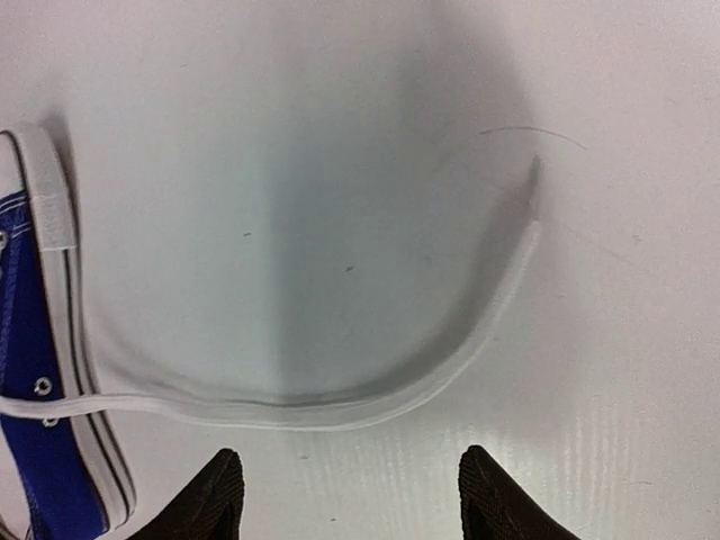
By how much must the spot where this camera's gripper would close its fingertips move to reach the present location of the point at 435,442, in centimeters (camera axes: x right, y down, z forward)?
(2.7, 1.0, 3.3)

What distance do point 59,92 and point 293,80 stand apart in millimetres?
177

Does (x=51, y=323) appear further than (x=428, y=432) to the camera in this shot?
Yes

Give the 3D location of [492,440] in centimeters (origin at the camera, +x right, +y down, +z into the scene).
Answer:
(4.9, 5.9, 12.0)

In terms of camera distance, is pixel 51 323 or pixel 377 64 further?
pixel 51 323

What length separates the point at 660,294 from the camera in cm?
9.9

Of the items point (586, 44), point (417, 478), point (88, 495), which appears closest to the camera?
point (586, 44)

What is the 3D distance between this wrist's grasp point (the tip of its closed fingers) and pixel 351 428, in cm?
4.2

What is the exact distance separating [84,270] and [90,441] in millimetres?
94

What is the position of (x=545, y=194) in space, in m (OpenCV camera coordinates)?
(0.060, -0.024, 0.110)

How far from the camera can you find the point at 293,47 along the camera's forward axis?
0.131 metres

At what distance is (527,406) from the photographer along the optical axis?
11.6 centimetres

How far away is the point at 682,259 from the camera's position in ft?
0.315

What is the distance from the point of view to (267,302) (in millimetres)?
142

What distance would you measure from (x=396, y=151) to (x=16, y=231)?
183 millimetres

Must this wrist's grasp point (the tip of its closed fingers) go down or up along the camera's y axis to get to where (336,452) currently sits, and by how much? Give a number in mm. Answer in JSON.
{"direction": "down", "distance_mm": 19}

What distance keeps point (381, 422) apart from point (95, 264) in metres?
0.161

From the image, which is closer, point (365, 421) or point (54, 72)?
point (365, 421)

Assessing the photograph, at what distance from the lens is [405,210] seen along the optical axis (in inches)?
4.88

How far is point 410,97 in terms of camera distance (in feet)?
0.394

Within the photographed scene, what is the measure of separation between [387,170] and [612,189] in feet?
0.246

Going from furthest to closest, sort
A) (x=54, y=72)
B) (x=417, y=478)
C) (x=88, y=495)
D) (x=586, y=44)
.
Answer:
(x=54, y=72), (x=88, y=495), (x=417, y=478), (x=586, y=44)

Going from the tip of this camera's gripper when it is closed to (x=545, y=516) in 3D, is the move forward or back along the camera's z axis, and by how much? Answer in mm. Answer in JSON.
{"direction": "back", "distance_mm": 35}

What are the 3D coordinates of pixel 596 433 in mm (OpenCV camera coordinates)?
(85, 57, 109)

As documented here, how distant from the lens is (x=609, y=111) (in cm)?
10.0

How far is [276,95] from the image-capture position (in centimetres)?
13.5
